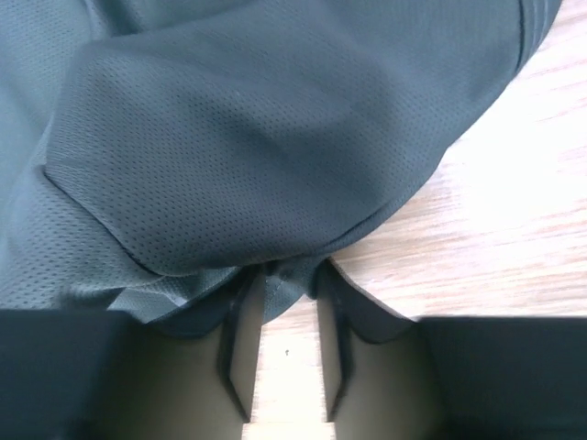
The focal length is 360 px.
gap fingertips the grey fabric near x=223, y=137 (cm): 6.5
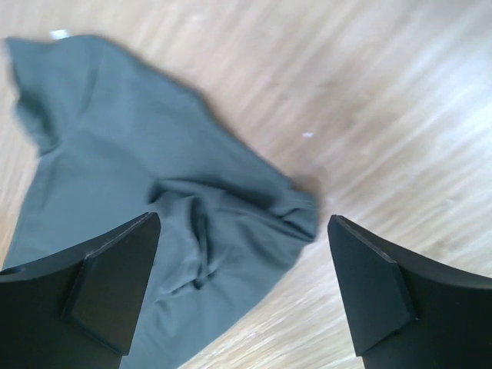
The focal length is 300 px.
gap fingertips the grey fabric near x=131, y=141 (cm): 21.8
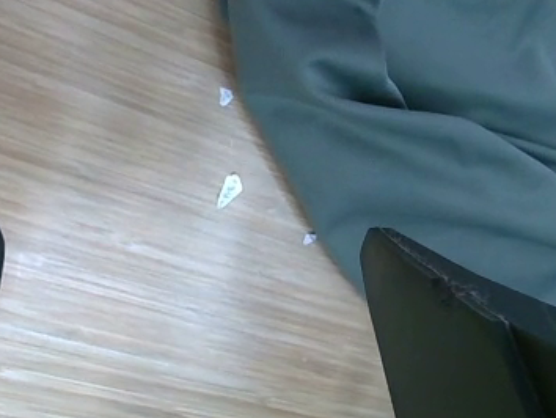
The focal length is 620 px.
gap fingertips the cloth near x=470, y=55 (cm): 18.8
